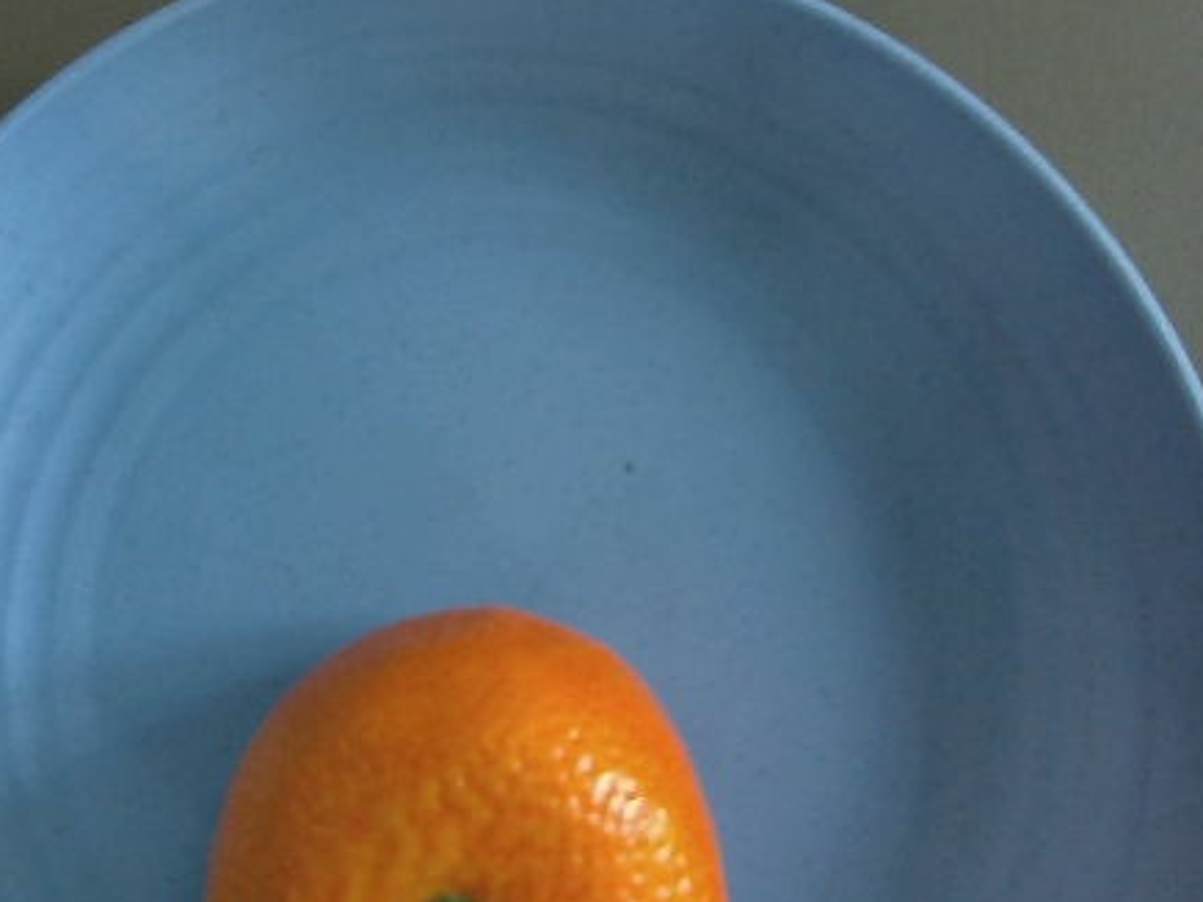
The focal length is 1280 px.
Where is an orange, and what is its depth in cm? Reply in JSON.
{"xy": [470, 787], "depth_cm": 16.2}
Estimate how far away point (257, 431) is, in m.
0.218
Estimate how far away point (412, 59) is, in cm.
21.0
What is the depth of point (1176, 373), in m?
0.188
